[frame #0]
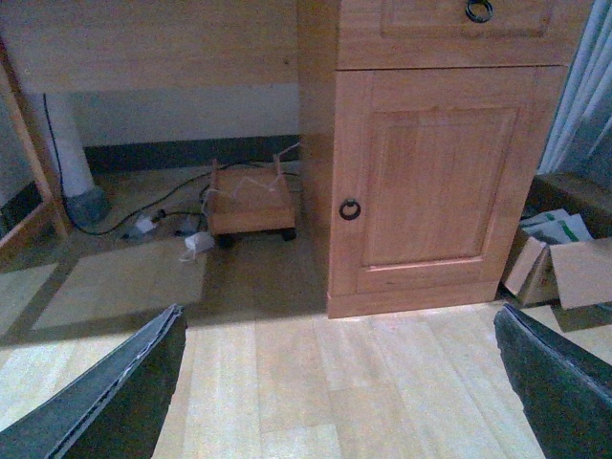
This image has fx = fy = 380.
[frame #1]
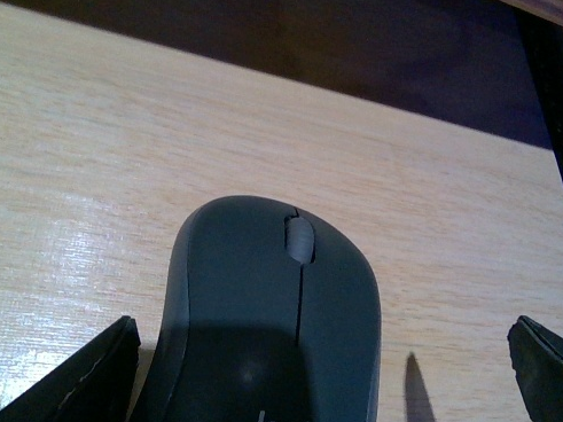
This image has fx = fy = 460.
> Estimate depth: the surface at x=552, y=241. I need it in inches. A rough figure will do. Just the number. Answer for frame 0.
33
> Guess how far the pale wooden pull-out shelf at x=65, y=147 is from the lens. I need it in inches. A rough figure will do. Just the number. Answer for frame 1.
5
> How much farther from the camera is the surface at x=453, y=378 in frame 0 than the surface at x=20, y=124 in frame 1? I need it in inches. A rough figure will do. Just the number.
24
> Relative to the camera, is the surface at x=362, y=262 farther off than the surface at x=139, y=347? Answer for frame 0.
Yep
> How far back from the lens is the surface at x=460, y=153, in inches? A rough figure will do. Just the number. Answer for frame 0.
28
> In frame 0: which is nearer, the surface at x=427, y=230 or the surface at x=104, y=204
surface at x=427, y=230
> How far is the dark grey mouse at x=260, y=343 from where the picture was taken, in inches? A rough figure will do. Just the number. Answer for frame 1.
4
